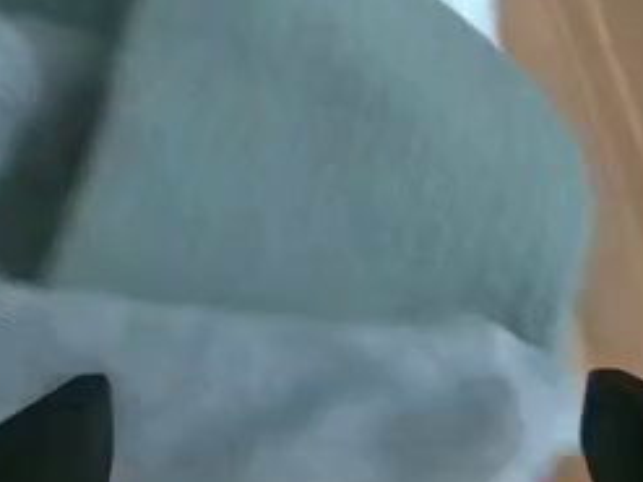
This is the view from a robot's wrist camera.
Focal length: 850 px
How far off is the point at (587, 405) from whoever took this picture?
That's 106 mm.
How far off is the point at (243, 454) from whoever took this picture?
That's 144 mm.
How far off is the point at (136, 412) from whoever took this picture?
That's 139 mm.
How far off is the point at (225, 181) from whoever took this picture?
That's 138 mm.
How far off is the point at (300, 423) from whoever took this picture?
That's 143 mm.
